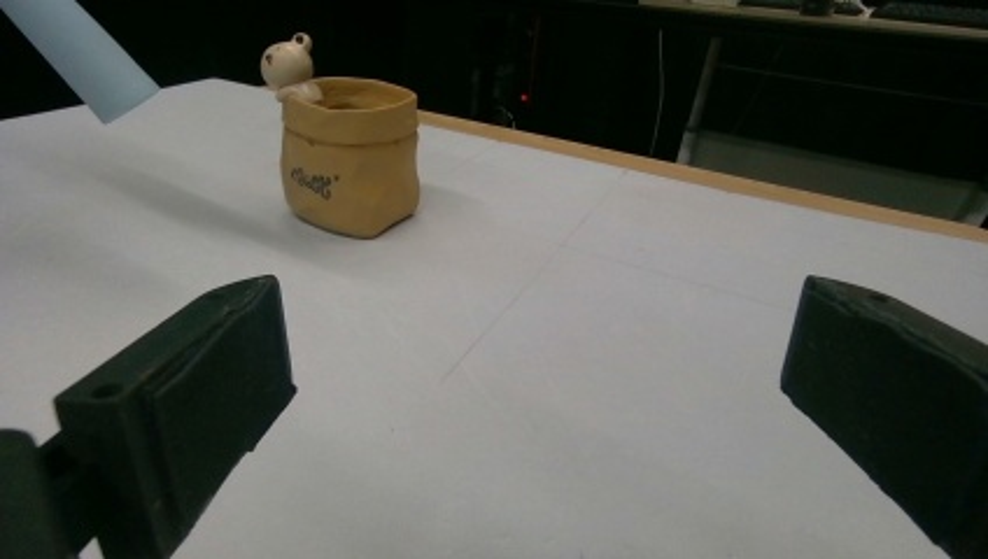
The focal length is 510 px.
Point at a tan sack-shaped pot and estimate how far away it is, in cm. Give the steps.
Position in the image: (348, 154)
Edge pixels: (280, 158), (415, 158)
Apparent size = 415 - 280 = 135 px
True size ≈ 7.9 cm
Depth = focal length × true size / apparent size = 510 × 7.9 / 135 = 29.8 cm
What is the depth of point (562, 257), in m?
0.299
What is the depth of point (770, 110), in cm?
148.4
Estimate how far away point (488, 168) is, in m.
0.412
